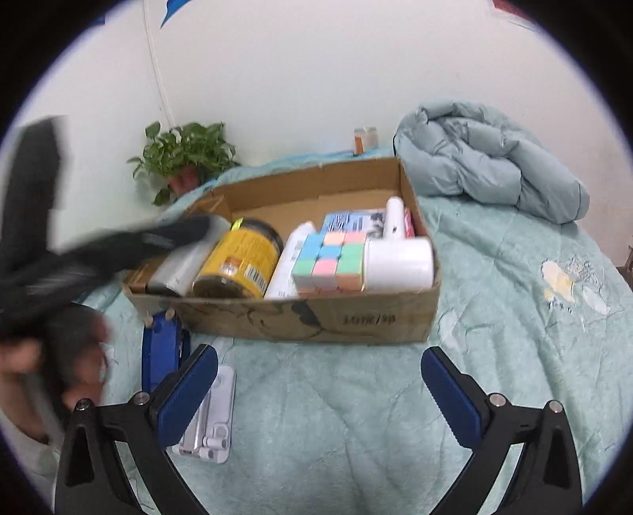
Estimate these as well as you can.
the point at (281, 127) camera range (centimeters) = 86.4
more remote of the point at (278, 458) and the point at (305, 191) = point at (305, 191)
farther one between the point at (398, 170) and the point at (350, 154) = point at (350, 154)
